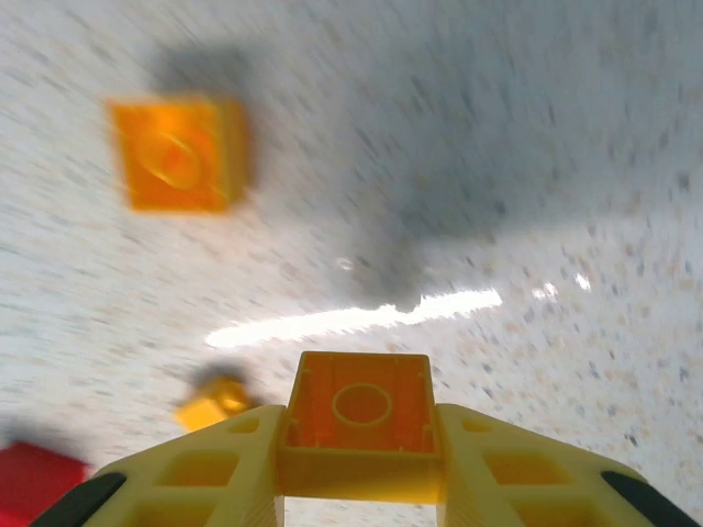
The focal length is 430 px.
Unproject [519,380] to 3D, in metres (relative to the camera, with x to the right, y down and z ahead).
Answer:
(0.059, 0.040, 0.153)

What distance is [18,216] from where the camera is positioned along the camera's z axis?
0.519 ft

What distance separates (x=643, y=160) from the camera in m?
0.122

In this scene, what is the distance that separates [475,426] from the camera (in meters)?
0.080

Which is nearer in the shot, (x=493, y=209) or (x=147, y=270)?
(x=493, y=209)

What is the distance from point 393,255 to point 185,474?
0.301 ft

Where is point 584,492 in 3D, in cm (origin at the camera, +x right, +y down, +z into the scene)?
(3.1, 3.0, 5.8)

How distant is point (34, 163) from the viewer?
14.9cm

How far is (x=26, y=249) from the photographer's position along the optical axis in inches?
6.42

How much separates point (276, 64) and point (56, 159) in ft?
0.283

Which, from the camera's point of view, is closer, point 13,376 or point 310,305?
point 310,305

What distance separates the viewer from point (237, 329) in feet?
0.532

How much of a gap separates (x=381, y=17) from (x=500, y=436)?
11.0cm

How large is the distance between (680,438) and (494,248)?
0.099 meters

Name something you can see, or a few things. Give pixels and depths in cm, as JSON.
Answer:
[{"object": "orange brick", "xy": [359, 423], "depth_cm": 9.2}]

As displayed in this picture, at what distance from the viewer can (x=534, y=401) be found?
15.5cm

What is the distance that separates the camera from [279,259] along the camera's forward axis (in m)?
0.149
